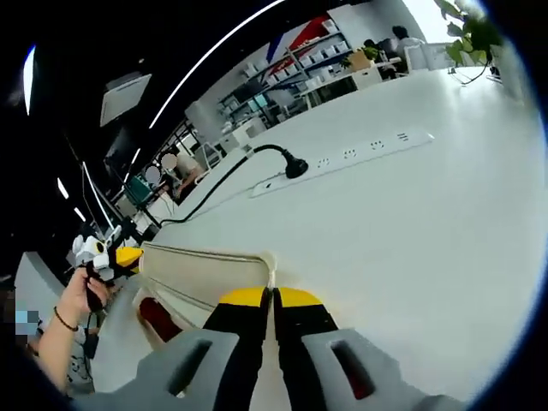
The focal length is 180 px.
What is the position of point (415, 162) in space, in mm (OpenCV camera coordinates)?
(153, -45, 143)

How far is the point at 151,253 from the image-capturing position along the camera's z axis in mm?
213

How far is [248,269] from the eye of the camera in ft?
0.455

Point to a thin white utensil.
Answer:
[271, 272]

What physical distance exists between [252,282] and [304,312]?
0.222 feet

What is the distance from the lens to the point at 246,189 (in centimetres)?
34.5

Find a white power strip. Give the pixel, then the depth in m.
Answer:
(342, 159), 0.229 m

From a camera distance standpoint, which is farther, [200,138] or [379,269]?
[200,138]

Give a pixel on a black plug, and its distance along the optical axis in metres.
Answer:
(295,167), 0.257 metres

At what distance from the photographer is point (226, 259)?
0.494ft

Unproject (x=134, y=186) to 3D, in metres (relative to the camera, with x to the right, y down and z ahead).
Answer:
(-1.343, -0.185, 1.406)

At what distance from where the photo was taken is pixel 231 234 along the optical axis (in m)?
0.245

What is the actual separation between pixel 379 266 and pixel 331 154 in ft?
0.655

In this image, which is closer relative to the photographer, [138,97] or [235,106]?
[138,97]

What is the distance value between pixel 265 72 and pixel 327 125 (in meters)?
4.938

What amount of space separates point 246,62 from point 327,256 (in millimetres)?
5571

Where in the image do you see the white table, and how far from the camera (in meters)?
(411,257), 0.089 meters

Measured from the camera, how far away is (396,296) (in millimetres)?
78

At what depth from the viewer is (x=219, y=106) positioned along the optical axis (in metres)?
4.766

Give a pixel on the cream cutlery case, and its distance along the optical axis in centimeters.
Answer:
(201, 276), 15.8 centimeters

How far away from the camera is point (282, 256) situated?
0.161m

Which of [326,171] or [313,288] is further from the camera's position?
[326,171]
